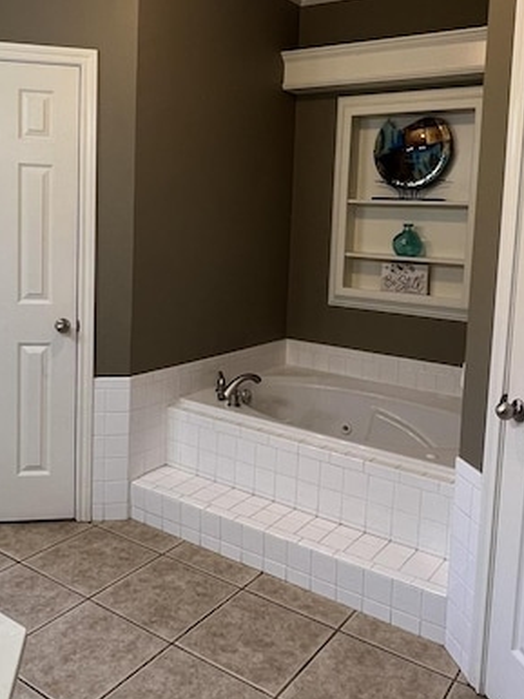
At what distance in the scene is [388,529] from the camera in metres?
2.65

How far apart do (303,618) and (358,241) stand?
2104 mm

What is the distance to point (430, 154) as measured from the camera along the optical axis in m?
3.43

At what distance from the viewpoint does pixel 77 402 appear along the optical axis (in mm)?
2918

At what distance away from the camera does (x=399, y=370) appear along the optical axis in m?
3.70

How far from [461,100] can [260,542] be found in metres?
2.25

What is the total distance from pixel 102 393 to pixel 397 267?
174 centimetres

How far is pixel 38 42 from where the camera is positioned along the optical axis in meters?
2.57

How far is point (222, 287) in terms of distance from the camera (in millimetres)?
3409

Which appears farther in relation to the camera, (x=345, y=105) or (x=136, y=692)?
(x=345, y=105)

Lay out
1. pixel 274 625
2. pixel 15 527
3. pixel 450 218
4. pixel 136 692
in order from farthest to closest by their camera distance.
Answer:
1. pixel 450 218
2. pixel 15 527
3. pixel 274 625
4. pixel 136 692

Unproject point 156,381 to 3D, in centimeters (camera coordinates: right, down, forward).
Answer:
(-48, 13, 309)

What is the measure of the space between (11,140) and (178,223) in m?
0.80

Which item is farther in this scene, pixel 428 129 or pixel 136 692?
pixel 428 129

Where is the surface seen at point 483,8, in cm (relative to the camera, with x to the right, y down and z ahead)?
(107, -167, 314)

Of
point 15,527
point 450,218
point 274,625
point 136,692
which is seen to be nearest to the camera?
point 136,692

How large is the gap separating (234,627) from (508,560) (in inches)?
37.2

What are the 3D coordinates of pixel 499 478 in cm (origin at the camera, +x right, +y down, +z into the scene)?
(66, 35, 194)

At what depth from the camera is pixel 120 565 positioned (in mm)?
2700

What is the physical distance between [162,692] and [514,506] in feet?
3.69

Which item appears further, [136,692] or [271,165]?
[271,165]

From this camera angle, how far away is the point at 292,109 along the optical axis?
3710 millimetres

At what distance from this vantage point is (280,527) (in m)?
2.73
